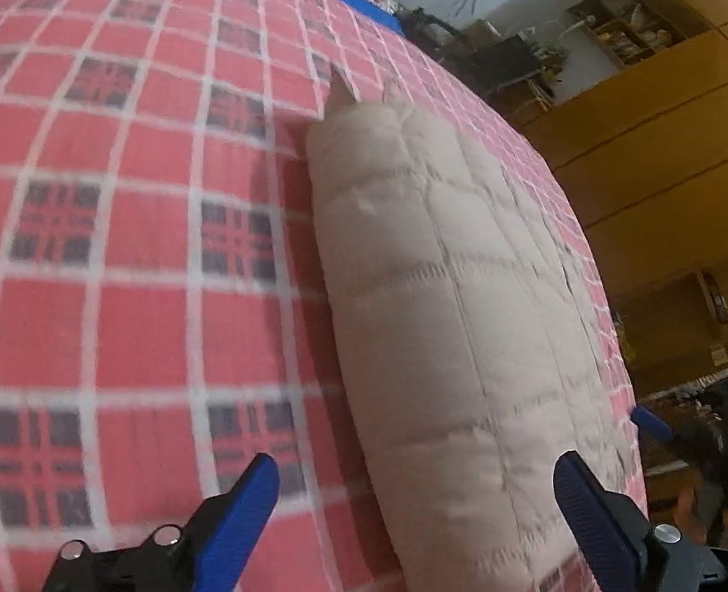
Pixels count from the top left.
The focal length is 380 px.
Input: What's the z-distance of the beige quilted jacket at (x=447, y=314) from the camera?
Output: ~6.1 in
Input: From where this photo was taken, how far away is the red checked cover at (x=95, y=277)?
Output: ~4.7 in
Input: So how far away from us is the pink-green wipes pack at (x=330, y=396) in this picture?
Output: not found
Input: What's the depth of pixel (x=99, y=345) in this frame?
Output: ~4.4 in
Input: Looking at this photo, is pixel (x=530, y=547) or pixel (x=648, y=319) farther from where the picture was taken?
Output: pixel (x=648, y=319)
